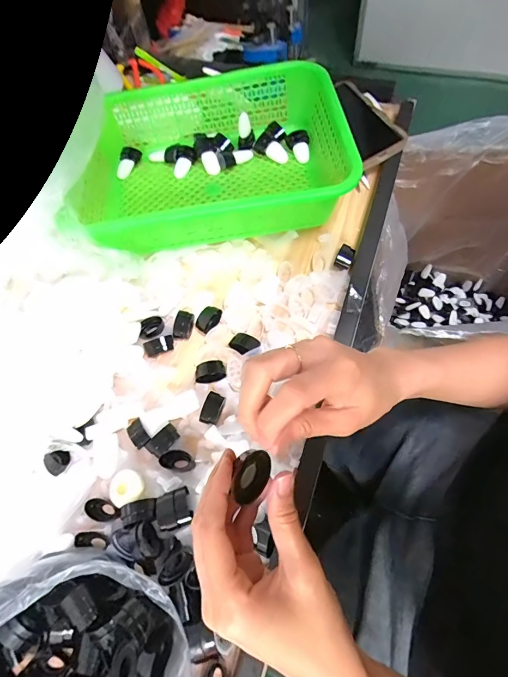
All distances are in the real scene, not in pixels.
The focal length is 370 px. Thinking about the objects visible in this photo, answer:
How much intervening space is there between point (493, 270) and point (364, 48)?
1.764 meters

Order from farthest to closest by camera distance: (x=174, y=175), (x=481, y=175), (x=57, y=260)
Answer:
(x=481, y=175) → (x=174, y=175) → (x=57, y=260)

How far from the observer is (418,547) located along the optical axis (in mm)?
393

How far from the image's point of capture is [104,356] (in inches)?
16.40

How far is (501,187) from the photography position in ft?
2.100

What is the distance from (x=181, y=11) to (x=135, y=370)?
54.89 inches

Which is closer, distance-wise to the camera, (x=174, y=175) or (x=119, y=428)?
(x=119, y=428)

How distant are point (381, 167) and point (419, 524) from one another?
448 millimetres

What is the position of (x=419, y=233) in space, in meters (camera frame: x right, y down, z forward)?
(0.359, -0.228, 0.800)

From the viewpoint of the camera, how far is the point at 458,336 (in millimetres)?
448

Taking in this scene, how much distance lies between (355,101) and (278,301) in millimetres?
398

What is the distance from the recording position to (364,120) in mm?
613

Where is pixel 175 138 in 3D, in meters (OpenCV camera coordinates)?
(-0.124, -0.317, 0.586)

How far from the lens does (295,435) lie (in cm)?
23.1

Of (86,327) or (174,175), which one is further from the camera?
(174,175)

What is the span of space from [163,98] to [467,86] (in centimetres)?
204.1

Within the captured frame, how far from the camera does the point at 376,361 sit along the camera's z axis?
26.3cm

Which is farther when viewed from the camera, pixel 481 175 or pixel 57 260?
pixel 481 175

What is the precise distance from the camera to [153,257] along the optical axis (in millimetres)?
498

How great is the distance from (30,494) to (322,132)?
55.6 centimetres

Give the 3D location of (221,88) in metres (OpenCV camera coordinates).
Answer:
(-0.048, -0.371, 0.548)

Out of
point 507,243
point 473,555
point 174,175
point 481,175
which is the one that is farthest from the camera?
point 507,243

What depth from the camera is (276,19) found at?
134.8 cm
